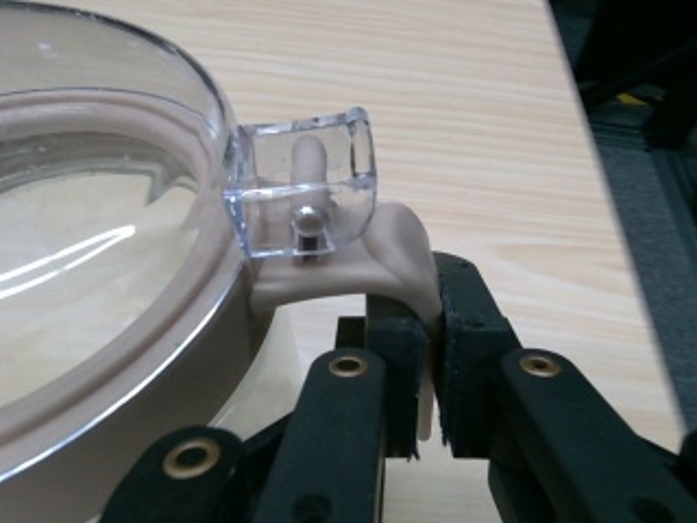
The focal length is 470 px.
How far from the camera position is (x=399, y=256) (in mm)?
88

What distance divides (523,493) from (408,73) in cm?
24.7

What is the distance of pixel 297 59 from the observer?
0.891 ft

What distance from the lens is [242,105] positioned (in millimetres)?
244

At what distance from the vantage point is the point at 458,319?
79mm

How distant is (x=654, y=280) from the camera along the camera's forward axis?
0.87 meters

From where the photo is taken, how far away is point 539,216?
8.21 inches

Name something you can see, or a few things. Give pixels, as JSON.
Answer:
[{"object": "clear latch", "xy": [303, 181]}, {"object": "hinged clear lid", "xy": [46, 219]}]

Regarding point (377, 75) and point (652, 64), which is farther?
point (652, 64)

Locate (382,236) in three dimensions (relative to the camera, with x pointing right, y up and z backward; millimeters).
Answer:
(7, 5, -90)

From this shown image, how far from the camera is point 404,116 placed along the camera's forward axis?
0.25 metres

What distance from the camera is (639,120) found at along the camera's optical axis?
110.3 cm

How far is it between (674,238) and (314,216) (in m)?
1.08

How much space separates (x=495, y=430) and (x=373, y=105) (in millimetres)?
206

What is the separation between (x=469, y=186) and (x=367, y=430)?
177mm

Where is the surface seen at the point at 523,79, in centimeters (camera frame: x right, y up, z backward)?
(10.3, 10.7, -27.2)

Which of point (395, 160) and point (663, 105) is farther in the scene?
point (663, 105)

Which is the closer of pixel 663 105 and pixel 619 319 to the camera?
pixel 619 319
